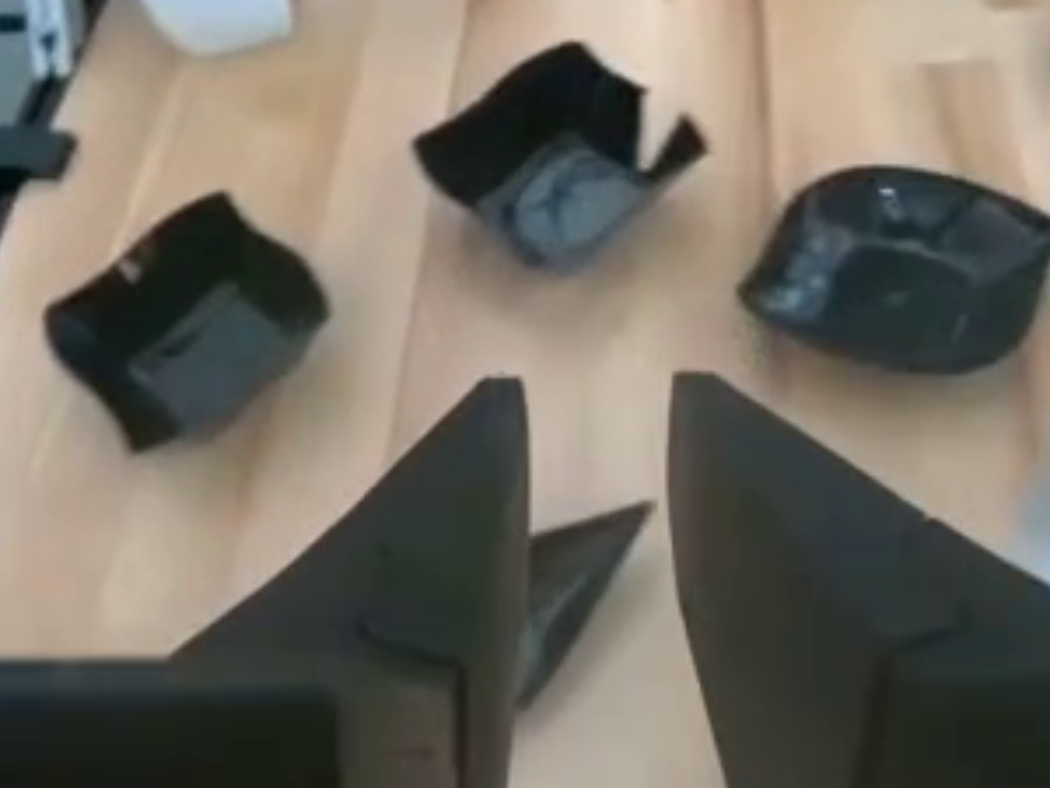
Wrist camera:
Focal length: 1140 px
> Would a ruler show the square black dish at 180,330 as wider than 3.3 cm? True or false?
True.
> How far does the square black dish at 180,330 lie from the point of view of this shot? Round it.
0.41 m.
